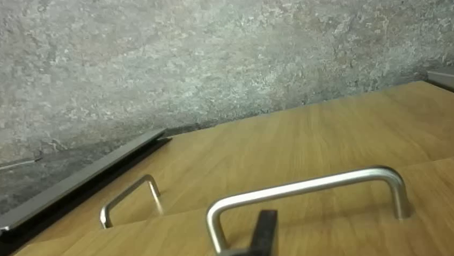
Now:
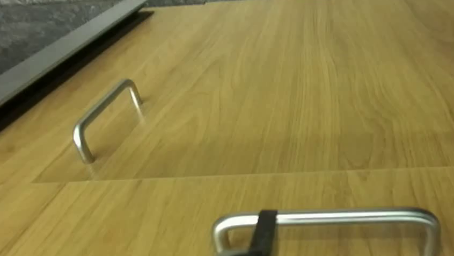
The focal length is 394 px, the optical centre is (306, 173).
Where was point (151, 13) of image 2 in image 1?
[169, 140]
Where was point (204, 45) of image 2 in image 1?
[213, 151]
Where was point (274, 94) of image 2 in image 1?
[274, 171]
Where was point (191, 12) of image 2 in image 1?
[203, 133]
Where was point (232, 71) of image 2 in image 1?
[238, 163]
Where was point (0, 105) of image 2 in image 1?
[39, 211]
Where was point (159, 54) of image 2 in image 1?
[175, 163]
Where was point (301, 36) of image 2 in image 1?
[297, 131]
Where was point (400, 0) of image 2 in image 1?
[381, 95]
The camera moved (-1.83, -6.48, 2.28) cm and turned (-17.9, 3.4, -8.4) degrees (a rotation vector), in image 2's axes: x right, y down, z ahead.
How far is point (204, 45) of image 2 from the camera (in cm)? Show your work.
In image 1: (213, 151)
Lens distortion: small
Without the rotation = (213, 151) rotated by (17.9, -3.4, 8.4) degrees = (194, 3)
Disparity in y = 3 - 45 = -42 px
Pixels from centre = 3 - 173 = -170 px
Depth = (focal length * move down - pixels from centre * move ahead) / disparity = (394 * (-6.48) - (-170) * 2.28) / (-42) = (-2553.12 - (-387.6)) / (-42) = -2165.52 / (-42) = 51.6 cm
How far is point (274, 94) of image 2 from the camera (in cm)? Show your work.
In image 1: (274, 171)
Lens distortion: small
Without the rotation = (274, 171) rotated by (17.9, -3.4, 8.4) degrees = (258, 37)
Disparity in y = 37 - 94 = -57 px
Pixels from centre = 37 - 173 = -136 px
Depth = (focal length * move down - pixels from centre * move ahead) / disparity = (394 * (-6.48) - (-136) * 2.28) / (-57) = (-2553.12 - (-310.08)) / (-57) = -2243.04 / (-57) = 39.4 cm
